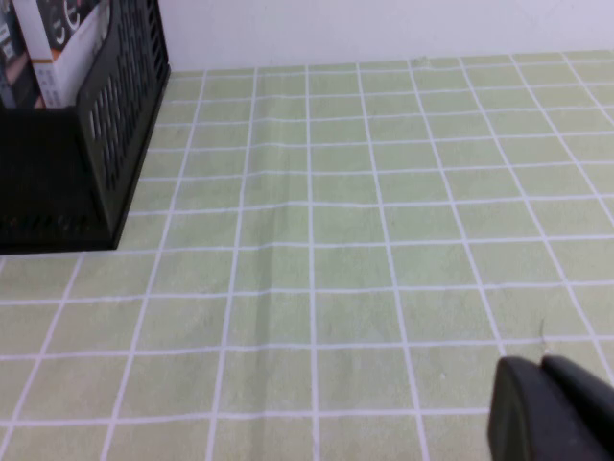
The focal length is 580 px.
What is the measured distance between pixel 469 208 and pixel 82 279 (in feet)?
0.825

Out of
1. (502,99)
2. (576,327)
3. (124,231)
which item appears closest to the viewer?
(576,327)

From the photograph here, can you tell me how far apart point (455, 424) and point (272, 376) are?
0.090m

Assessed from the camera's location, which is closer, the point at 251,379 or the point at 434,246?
the point at 251,379

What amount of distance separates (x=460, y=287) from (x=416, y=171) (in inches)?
4.58

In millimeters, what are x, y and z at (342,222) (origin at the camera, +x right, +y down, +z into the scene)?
(29, -10, 382)

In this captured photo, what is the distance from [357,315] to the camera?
0.322 m

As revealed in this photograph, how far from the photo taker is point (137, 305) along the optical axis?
1.089 ft

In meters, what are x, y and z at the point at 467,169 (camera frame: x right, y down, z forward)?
(0.122, -0.050, 0.423)

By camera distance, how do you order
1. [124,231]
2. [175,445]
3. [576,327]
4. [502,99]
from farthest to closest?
[502,99] > [124,231] > [576,327] > [175,445]

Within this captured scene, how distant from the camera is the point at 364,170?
1.397 ft

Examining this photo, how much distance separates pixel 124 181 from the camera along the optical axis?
0.392 metres

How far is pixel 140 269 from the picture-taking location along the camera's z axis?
0.354 meters

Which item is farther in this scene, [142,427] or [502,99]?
[502,99]

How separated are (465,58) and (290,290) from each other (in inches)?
13.35

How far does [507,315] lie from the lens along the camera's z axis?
12.64 inches

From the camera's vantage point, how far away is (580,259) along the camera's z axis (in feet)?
1.156

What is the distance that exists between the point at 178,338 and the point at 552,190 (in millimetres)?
270

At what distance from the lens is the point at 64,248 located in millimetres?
367

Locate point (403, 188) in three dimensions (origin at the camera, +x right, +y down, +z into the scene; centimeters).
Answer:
(7.3, -3.5, 40.8)

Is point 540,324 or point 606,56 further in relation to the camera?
point 606,56

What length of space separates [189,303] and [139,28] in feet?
0.786

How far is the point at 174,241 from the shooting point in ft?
1.223
